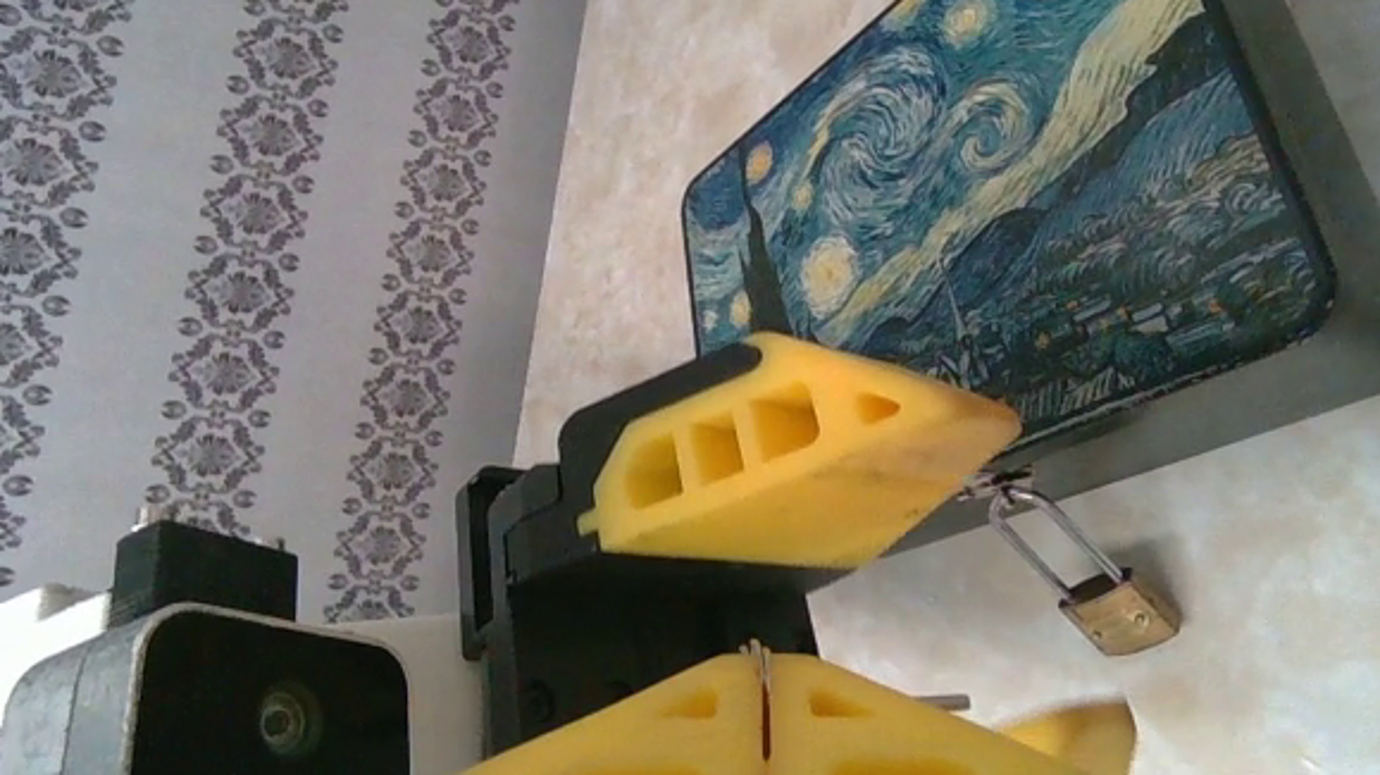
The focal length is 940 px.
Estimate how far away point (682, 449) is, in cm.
14.5
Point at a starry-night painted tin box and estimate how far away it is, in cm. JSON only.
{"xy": [1068, 191], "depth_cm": 27.6}
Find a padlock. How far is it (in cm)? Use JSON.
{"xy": [1111, 604], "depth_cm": 31.1}
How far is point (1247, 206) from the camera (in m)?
0.234
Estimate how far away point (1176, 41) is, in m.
0.256
